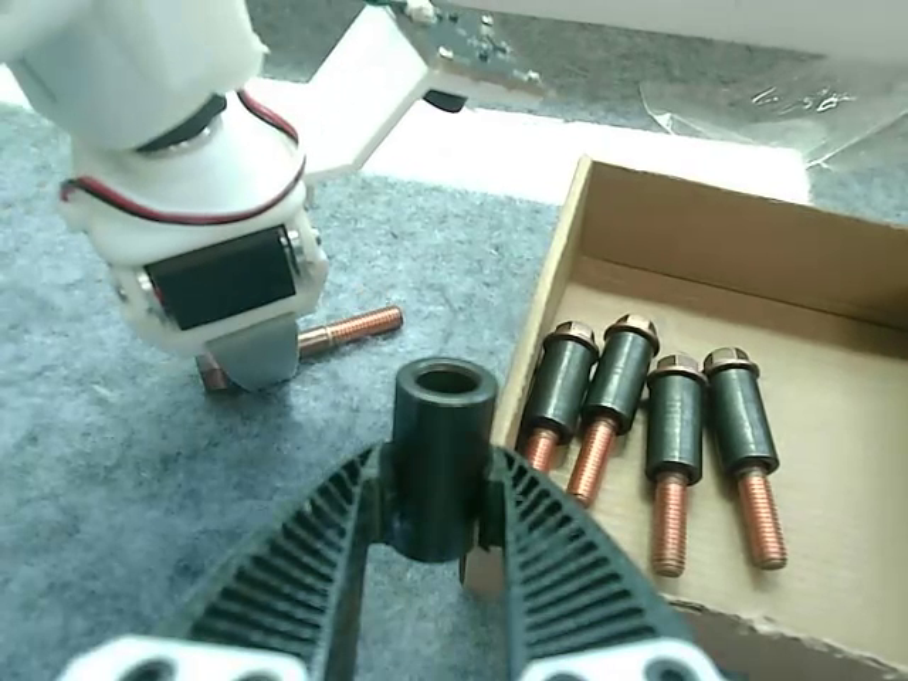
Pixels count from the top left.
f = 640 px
Operator: open gripper how much for the black sleeve?
Robot: 0.7 inches
Operator: Compute the norm of the vector from the black sleeve at (443,412) to the cardboard box at (708,234).
Robot: 7.0 inches
Operator: Between the cardboard box and the black sleeve, which is at greater depth?
Robot: the cardboard box
Operator: Can you estimate how long the black sleeve is?
Robot: 1.6 inches
